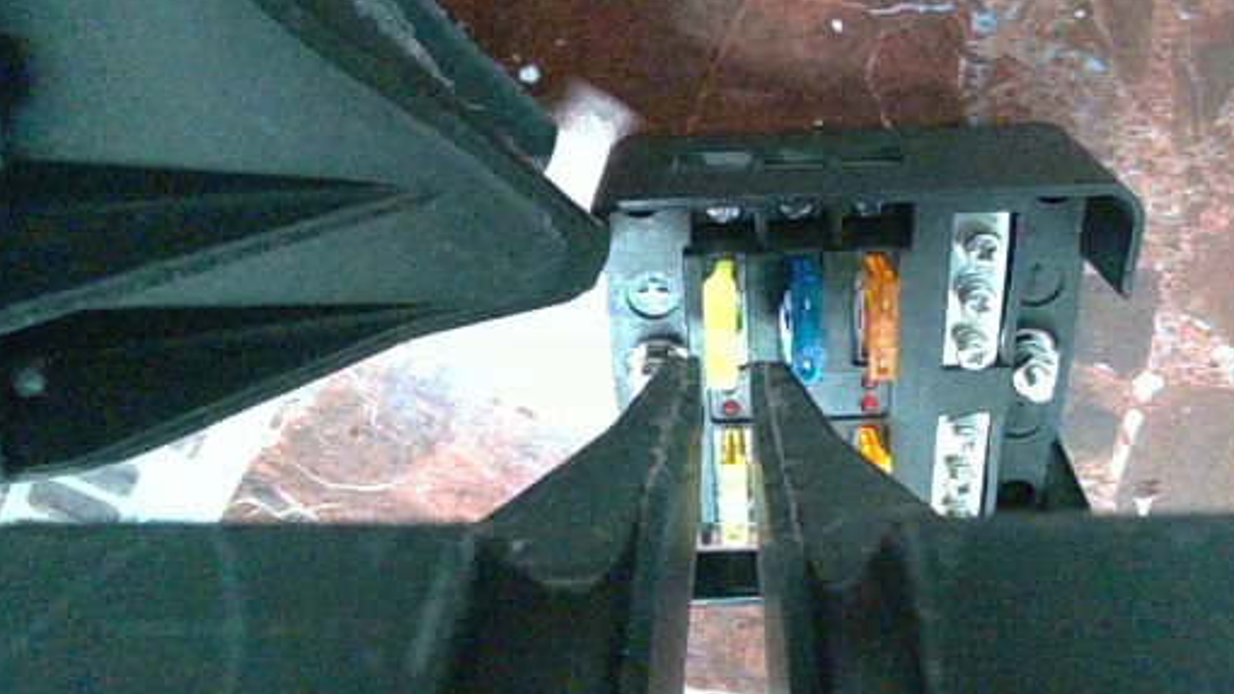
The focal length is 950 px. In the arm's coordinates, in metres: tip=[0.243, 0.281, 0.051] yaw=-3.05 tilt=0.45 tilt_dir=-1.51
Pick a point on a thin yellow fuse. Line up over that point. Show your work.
Thin yellow fuse: at (722, 359)
Spot straight below the gripper: (698, 336)
Error right in the image ≈ 0.004 m
Error up in the image ≈ -0.002 m
Image right, in the arm's axes = (cos(yaw), sin(yaw)) = (cos(-3.05), sin(-3.05)) = (-0.996, -0.091)
Image up, in the arm's axes = (-sin(yaw), cos(yaw)) = (0.091, -0.996)
Move = error right · image right + error up · image up = 0.004 · (-0.996, -0.091) + (-0.002) · (0.091, -0.996) = (-0.004, 0.002) m
New position = tip + move = (0.243, 0.281) + (-0.004, 0.002) = (0.239, 0.283) m
Distance to move = √((-0.004)² + 0.002²) = 0.004 m
Lined up before moving (within 0.02 m)? 0.004 < 0.02, so yes
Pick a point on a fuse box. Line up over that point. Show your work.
Fuse box: at (901, 264)
Spot straight below the gripper: (698, 336)
Error right in the image ≈ 0.033 m
Error up in the image ≈ 0.013 m
Image right, in the arm's axes = (cos(yaw), sin(yaw)) = (cos(-3.05), sin(-3.05)) = (-0.996, -0.091)
Image up, in the arm's axes = (-sin(yaw), cos(yaw)) = (0.091, -0.996)
Move = error right · image right + error up · image up = 0.033 · (-0.996, -0.091) + 0.013 · (0.091, -0.996) = (-0.032, -0.016) m
New position = tip + move = (0.243, 0.281) + (-0.032, -0.016) = (0.211, 0.265) m
Distance to move = √((-0.032)² + (-0.016)²) = 0.036 m
Lined up before moving (within 0.02 m)? 0.036 ≥ 0.02, so no
